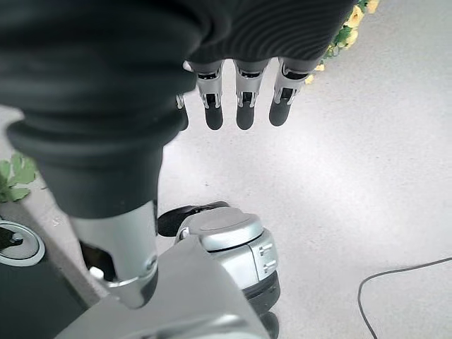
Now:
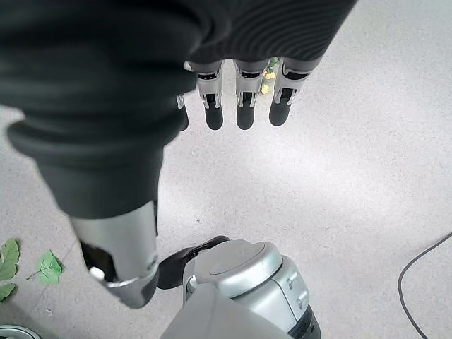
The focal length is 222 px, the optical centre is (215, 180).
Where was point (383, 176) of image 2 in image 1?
[388, 197]
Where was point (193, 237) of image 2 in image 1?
[199, 197]
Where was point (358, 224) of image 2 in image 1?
[348, 232]
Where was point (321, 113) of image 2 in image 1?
[354, 120]
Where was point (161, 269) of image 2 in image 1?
[163, 216]
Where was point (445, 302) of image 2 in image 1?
[398, 320]
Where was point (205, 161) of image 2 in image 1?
[230, 132]
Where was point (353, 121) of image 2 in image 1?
[381, 137]
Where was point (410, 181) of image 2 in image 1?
[411, 208]
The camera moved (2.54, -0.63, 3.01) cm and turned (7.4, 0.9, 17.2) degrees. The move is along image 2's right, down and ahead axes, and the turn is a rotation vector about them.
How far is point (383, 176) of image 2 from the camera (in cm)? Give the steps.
Same point in image 1: (388, 197)
Lens distortion: small
Without the rotation = (388, 197) rotated by (-7.4, -0.9, -17.2) degrees = (385, 174)
Shift in x = 385 - 383 = 2 px, too small to triangulate
Depth: about 50.9 cm
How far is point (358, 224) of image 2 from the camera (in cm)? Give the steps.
Same point in image 1: (348, 232)
Lens distortion: small
Without the rotation = (348, 232) rotated by (-7.4, -0.9, -17.2) degrees = (361, 220)
Shift in y = 220 - 224 = -4 px, too small to triangulate
Depth: about 49.9 cm
